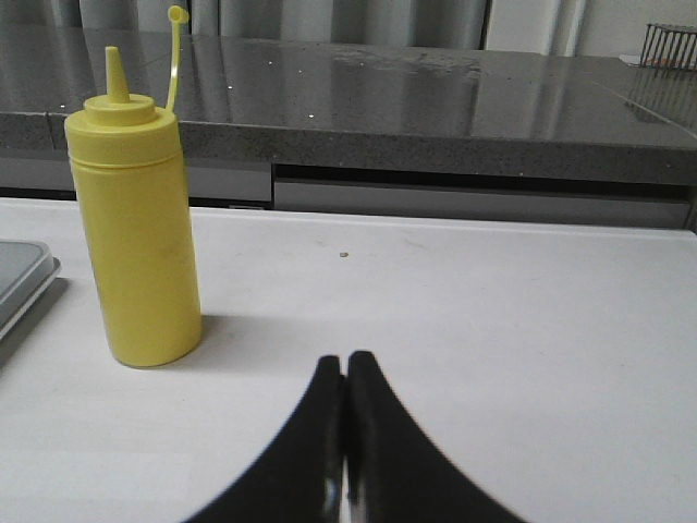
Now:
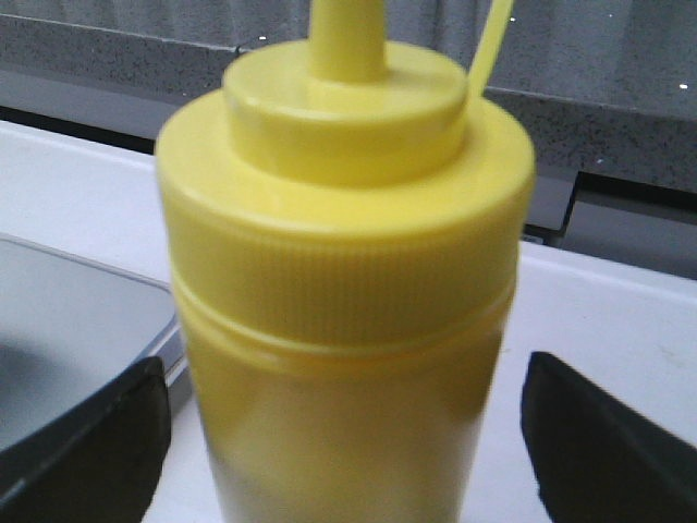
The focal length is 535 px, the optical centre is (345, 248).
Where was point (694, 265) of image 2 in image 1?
[339, 207]
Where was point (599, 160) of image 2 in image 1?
[274, 155]
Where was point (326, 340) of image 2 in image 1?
[121, 162]
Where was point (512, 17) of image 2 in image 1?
[231, 86]
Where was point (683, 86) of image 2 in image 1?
[312, 115]
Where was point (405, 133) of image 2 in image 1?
[133, 112]
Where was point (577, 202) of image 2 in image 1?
[275, 182]
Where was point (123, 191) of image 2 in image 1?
out of view
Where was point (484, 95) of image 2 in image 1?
[208, 127]
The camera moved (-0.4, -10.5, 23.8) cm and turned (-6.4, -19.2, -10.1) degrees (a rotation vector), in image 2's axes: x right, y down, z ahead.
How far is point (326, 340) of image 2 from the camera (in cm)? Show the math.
Same point in image 1: (121, 162)
Lens distortion: small
Without the rotation = (121, 162) rotated by (6.4, 19.2, 10.1) degrees = (331, 87)
Disparity in y = 87 - 340 = -253 px
Pixels from centre = 87 - 248 = -161 px
Depth = (focal length * move down - pixels from centre * move ahead) / disparity = (535 * (-10.5) - (-161) * 23.8) / (-253) = (-5617.5 - (-3831.8)) / (-253) = -1785.7 / (-253) = 7.1 cm
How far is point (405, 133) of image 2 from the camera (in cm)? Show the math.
Same point in image 1: (133, 112)
Lens distortion: small
Without the rotation = (133, 112) rotated by (6.4, 19.2, 10.1) degrees = (349, 38)
Disparity in y = 38 - 133 = -95 px
Pixels from centre = 38 - 248 = -210 px
Depth = (focal length * move down - pixels from centre * move ahead) / disparity = (535 * (-10.5) - (-210) * 23.8) / (-95) = (-5617.5 - (-4998)) / (-95) = -619.5 / (-95) = 6.5 cm
